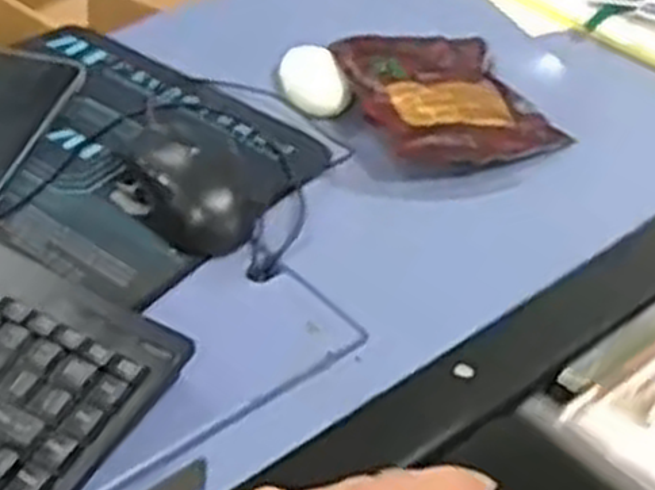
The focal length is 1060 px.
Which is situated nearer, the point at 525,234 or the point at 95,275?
the point at 95,275

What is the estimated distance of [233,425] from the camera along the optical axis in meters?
0.501

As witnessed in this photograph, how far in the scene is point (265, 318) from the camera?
55.7 cm

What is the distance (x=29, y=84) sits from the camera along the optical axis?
26.93 inches

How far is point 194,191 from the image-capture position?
59.3 centimetres

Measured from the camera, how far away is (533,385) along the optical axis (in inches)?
21.42

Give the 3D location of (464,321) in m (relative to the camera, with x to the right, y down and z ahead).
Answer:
(0.070, 0.040, 0.574)

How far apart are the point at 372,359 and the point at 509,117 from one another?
0.860 ft

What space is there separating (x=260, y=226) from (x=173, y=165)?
61mm

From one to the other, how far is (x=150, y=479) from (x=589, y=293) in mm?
270

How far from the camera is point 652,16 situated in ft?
2.715

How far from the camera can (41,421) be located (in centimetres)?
45.3

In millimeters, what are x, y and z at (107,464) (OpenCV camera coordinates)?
(-99, 100, 471)

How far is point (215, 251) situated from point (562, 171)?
9.30 inches

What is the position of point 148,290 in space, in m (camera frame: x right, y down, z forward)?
(-0.096, 0.024, 0.560)

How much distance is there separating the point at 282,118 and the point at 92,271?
0.204 m

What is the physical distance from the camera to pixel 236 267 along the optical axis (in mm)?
586

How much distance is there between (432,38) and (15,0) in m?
0.740

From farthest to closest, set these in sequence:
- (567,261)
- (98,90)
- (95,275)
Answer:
(98,90)
(567,261)
(95,275)

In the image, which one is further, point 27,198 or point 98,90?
point 98,90

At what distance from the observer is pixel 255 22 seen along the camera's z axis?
0.802 metres

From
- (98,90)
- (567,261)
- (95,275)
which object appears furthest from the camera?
(98,90)
